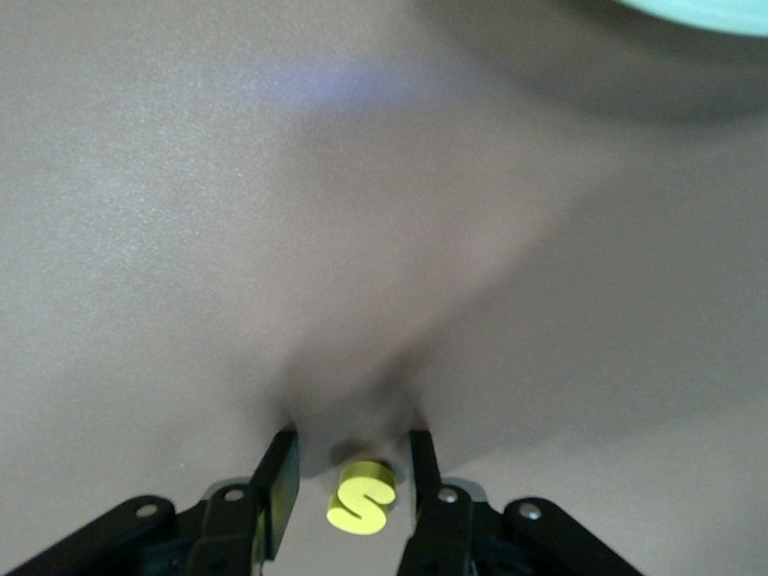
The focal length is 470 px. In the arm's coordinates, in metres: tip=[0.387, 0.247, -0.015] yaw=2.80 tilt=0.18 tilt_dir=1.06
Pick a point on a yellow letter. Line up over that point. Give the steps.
Yellow letter: at (366, 489)
Where the gripper would land: (356, 458)
Gap right in the image ≈ 0.005 m
Gap up in the image ≈ -0.004 m
Image right, in the arm's axes = (cos(yaw), sin(yaw)) = (cos(2.80), sin(2.80)) = (-0.942, 0.335)
Image up, in the arm's axes = (-sin(yaw), cos(yaw)) = (-0.335, -0.942)
Move = gap right * image right + gap up * image up = 0.005 * (-0.942, 0.335) + (-0.004) * (-0.335, -0.942) = (-0.003, 0.005) m
Goal = tip + move = (0.387, 0.247) + (-0.003, 0.005) = (0.384, 0.252) m
Distance to move = sqrt((-0.003)^2 + 0.005^2) = 0.006 m
Lined up before the move (within 0.02 m)? 0.006 < 0.02, so yes
